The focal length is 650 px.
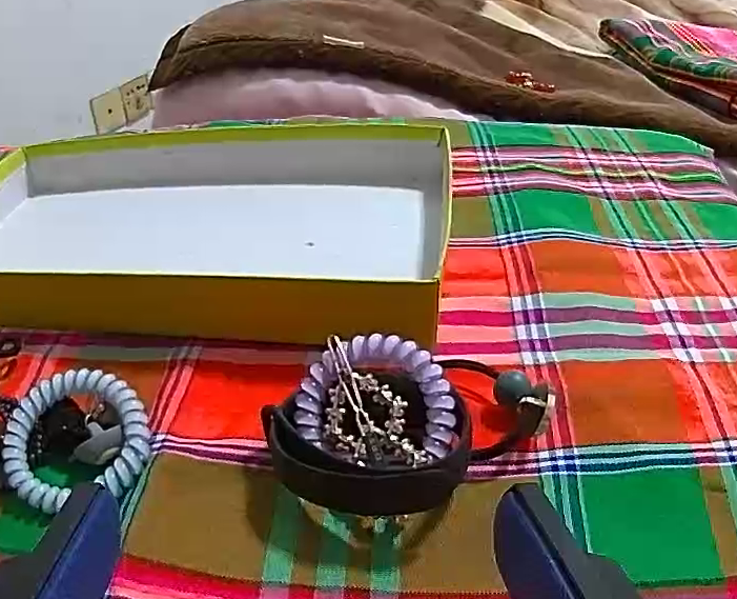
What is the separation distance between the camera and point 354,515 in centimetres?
19.2

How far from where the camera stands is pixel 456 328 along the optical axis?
26.2 cm

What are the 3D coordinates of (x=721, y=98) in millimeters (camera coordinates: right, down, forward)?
(371, -210, 580)

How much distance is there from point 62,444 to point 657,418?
21.0 centimetres

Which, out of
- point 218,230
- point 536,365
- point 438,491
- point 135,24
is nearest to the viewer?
point 438,491

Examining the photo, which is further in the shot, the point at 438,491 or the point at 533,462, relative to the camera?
the point at 533,462

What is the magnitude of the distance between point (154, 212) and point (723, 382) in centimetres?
30.1

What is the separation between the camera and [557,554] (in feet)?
0.298

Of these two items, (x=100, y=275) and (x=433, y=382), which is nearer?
(x=433, y=382)

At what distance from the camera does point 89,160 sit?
1.256 ft

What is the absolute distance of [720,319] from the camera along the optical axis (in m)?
0.257

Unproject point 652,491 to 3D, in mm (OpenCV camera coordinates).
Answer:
(94, 61, 190)

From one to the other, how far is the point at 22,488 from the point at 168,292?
0.095m

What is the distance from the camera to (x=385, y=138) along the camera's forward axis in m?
0.355

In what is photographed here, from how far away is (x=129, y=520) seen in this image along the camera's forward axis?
0.606 feet

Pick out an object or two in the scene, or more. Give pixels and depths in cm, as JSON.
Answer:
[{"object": "brown blanket", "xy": [518, 44], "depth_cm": 68.2}]

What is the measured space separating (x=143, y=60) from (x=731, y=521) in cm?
142.6

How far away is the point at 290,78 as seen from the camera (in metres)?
0.572
